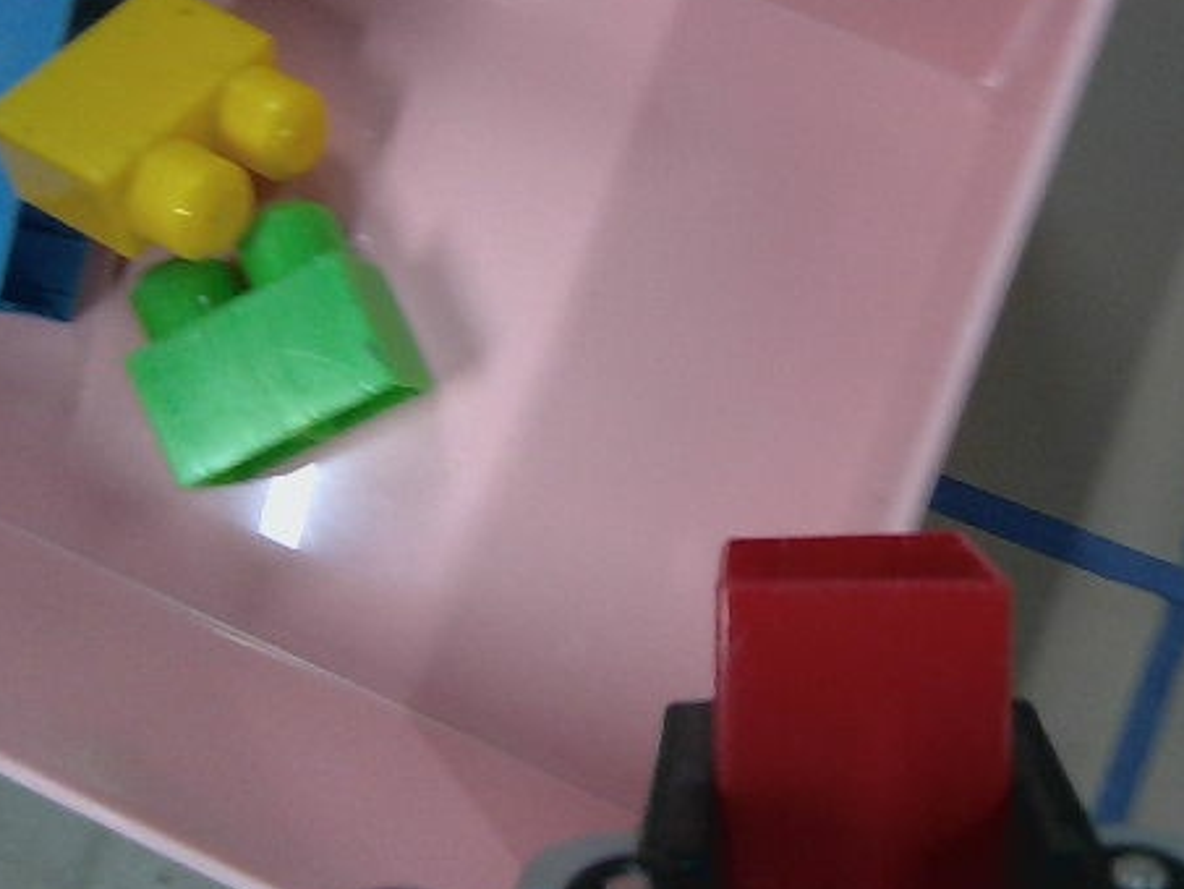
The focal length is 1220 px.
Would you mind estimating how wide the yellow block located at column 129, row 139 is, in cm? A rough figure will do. 7 cm
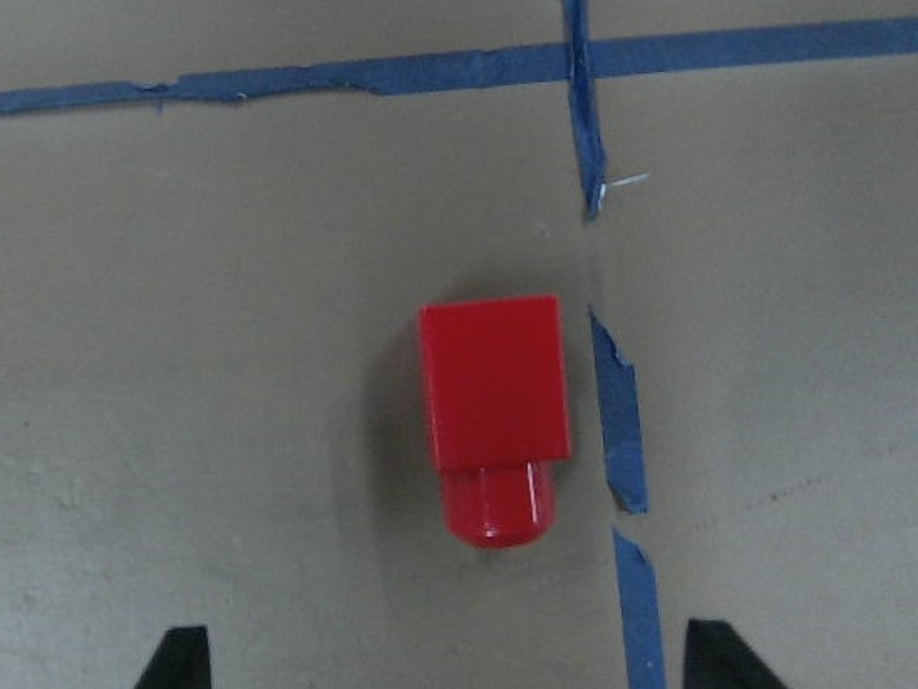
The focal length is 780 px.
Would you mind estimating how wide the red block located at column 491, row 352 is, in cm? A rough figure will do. 3 cm
